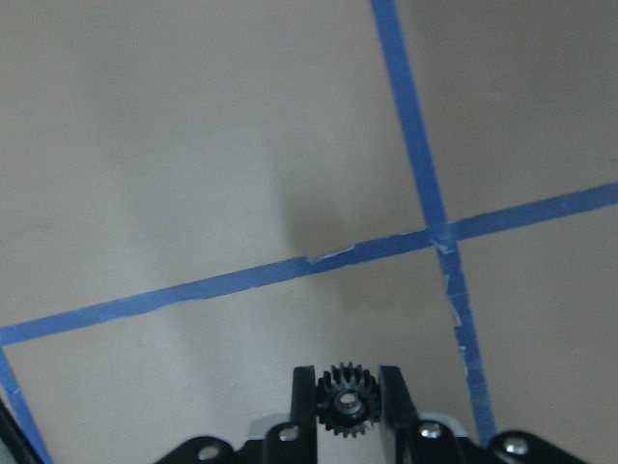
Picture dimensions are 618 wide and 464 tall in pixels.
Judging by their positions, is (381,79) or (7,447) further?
(7,447)

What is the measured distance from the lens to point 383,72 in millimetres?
196

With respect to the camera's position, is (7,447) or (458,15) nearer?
(458,15)

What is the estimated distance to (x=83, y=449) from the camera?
9.83 inches

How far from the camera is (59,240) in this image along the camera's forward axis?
0.22 metres

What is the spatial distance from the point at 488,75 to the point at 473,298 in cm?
10.2

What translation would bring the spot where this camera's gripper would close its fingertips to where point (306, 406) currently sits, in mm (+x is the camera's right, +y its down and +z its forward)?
(-14, -8, -31)

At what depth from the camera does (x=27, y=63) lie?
0.670 ft

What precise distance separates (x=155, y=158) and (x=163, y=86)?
0.03 metres

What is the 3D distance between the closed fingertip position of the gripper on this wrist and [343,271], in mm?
70

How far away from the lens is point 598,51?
0.620 feet

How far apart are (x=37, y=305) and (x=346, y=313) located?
160 millimetres

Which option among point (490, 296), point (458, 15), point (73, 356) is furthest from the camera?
point (73, 356)

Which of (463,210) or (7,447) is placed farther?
(7,447)

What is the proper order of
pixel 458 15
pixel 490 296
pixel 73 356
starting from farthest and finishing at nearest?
pixel 73 356 → pixel 490 296 → pixel 458 15

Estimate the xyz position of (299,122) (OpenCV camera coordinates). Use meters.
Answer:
(-0.005, -0.051, 0.203)

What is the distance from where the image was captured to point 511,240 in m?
0.21

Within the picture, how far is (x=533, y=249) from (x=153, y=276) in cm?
18.4

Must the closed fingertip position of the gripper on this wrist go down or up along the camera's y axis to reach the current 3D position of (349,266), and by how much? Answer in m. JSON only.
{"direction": "up", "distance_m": 0.042}

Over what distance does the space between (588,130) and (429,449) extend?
6.38 inches

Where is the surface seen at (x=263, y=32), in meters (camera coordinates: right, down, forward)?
(-0.021, -0.088, 0.195)

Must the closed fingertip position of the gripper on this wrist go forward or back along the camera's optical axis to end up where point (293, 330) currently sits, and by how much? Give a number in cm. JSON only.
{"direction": "forward", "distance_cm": 6.6}

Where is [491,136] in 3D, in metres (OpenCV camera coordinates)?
(0.080, -0.043, 0.199)

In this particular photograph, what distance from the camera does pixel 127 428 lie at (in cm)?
24.5

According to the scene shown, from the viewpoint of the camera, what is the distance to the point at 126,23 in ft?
0.65

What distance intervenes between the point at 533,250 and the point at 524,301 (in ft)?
0.08

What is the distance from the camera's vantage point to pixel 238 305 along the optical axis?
8.85 inches
